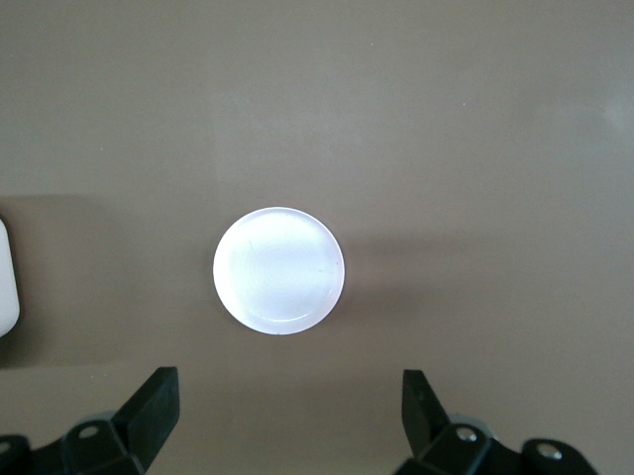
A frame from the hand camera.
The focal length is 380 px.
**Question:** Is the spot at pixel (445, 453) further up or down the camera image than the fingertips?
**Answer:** Down

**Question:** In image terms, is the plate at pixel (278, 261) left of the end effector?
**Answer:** Yes

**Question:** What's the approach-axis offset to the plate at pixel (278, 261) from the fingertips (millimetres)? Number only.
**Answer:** 392

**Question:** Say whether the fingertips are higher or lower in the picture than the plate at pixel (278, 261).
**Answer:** Lower

